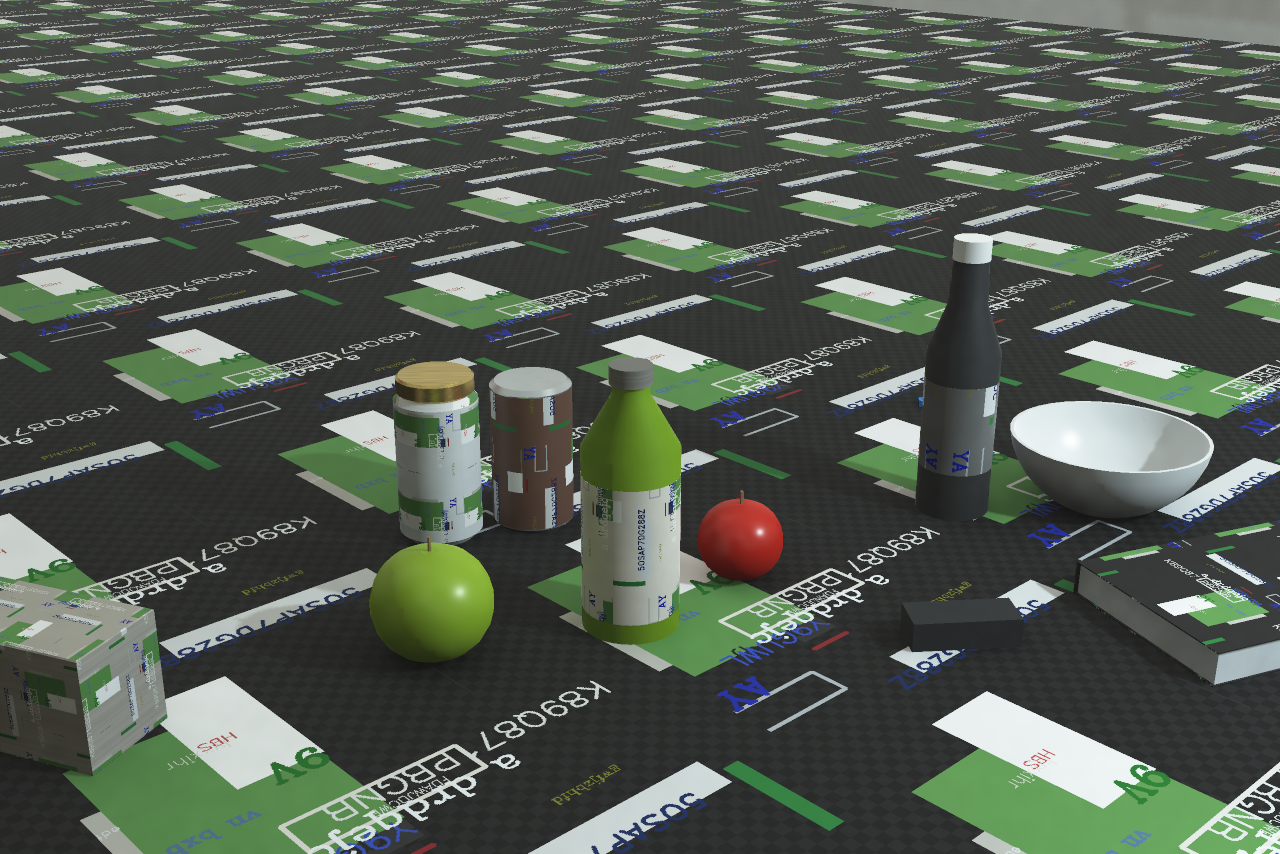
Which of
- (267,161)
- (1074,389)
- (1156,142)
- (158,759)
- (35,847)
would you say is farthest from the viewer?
(1156,142)

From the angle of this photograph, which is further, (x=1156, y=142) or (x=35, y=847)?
(x=1156, y=142)

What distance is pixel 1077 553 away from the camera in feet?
3.940

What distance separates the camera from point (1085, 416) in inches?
53.14

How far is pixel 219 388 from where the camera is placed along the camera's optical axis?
1.552 meters

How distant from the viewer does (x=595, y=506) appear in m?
1.036

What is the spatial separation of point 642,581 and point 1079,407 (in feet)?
1.658

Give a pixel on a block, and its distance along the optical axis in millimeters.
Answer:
(961, 624), 1051 millimeters

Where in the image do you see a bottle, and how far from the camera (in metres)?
(630, 513), 1.027 metres

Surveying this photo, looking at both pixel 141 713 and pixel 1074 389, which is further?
pixel 1074 389

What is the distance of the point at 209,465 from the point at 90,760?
487mm

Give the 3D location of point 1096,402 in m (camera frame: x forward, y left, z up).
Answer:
(1.347, -0.403, 0.022)

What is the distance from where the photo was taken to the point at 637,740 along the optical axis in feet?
3.121

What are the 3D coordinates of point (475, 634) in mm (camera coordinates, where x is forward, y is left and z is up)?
(1020, 110, -139)

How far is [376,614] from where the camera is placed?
1015 mm

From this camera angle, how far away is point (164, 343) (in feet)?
5.539

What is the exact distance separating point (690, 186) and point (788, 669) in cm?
152.0

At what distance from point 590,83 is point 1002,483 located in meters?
2.323

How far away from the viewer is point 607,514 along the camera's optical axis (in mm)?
1032
